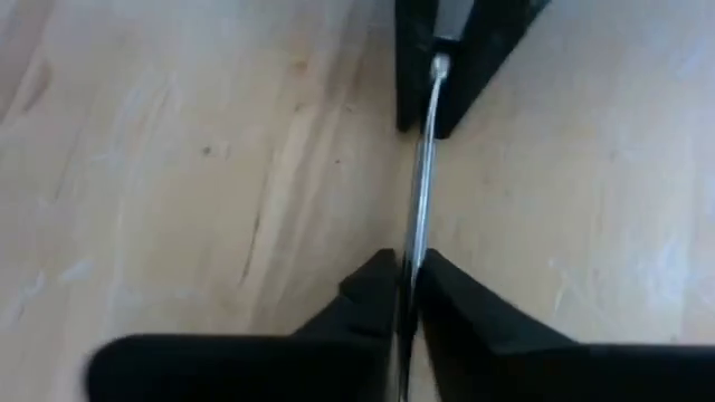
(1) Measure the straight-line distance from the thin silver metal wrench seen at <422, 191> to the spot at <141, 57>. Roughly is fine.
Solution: ~94 mm
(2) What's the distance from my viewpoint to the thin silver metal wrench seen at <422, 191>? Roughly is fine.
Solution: ~100 mm
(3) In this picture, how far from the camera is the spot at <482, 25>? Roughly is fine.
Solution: ~89 mm
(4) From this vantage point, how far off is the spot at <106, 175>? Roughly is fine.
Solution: ~105 mm
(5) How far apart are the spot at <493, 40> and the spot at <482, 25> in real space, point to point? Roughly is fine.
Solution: ~5 mm
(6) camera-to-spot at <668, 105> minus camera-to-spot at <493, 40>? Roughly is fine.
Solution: ~23 mm
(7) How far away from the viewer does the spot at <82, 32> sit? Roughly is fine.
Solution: ~110 mm
